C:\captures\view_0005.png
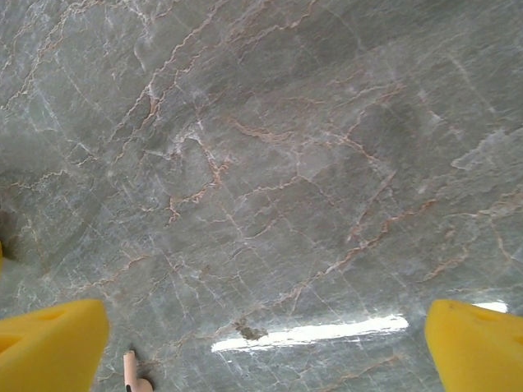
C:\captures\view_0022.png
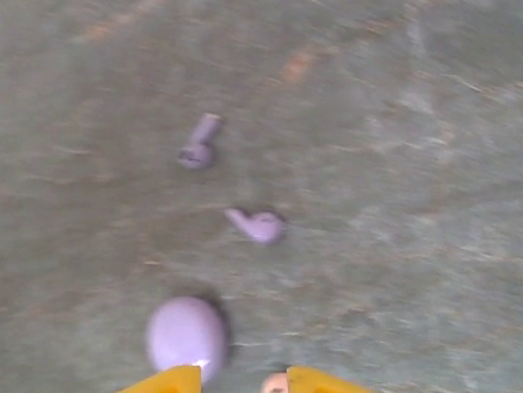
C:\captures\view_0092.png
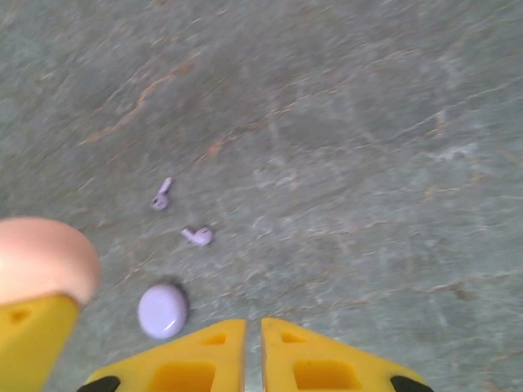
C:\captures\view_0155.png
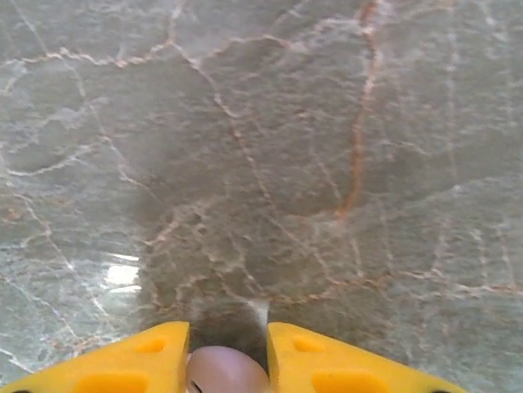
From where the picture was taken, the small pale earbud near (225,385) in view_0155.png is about 0.090 metres away.
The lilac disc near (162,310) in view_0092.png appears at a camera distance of 0.342 metres.
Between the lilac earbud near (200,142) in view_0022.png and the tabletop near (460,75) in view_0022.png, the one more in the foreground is the tabletop.
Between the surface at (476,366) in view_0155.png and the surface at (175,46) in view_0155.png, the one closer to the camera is the surface at (175,46) in view_0155.png.
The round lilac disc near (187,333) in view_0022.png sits 0.287 metres from the camera.
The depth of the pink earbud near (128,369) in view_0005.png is 0.189 metres.
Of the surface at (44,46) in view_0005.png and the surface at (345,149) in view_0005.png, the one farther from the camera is the surface at (44,46) in view_0005.png.
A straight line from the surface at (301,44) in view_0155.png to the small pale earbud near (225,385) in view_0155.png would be 0.066 metres long.
